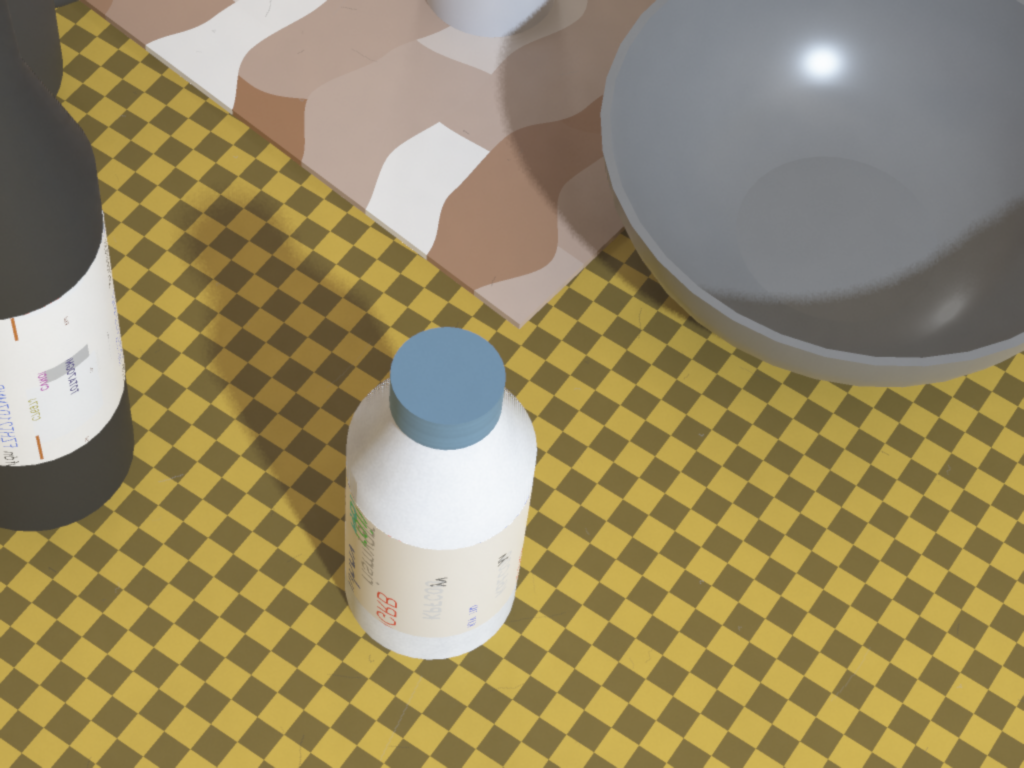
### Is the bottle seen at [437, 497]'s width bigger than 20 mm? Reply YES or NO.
YES

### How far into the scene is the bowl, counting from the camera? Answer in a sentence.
The bowl sits 766 mm from the camera.

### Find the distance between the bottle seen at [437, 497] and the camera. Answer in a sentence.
The distance from the camera to the bottle seen at [437, 497] is 594 mm.

